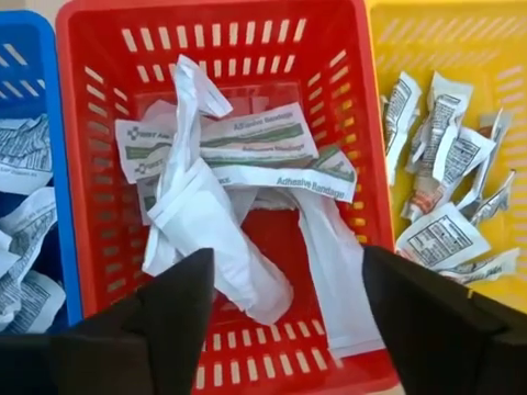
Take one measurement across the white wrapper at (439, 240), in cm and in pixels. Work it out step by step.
True size ≈ 2.9 cm
Endpoints: (426, 215), (452, 266)
Size in pixels = √((452 − 426)² + (266 − 215)²) = 57 px
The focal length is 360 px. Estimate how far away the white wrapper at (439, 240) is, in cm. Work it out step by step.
Distance from the camera = focal length × true size / size in pixels = 360 × 2.9 / 57 = 18.3 cm
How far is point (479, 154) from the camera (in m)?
0.185
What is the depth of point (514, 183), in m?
0.189
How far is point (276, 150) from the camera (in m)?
0.158
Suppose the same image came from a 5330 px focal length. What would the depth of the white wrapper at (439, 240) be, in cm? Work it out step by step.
Distance from the camera = focal length × true size / size in pixels = 5330 × 2.9 / 57 = 271.2 cm
